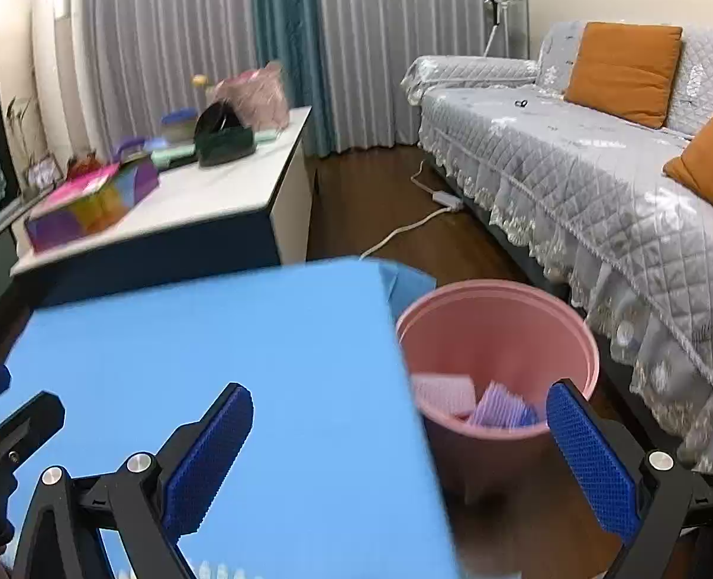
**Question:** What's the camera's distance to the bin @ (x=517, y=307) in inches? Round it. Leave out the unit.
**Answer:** 19

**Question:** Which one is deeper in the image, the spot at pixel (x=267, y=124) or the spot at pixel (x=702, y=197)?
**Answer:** spot at pixel (x=267, y=124)

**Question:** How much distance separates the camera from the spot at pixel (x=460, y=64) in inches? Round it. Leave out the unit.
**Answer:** 59

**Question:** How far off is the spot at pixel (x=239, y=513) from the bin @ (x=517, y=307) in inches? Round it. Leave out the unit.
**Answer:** 17

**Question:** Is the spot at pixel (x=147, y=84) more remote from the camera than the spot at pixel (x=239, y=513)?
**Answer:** Yes

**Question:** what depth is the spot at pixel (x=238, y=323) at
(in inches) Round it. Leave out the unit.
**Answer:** 17

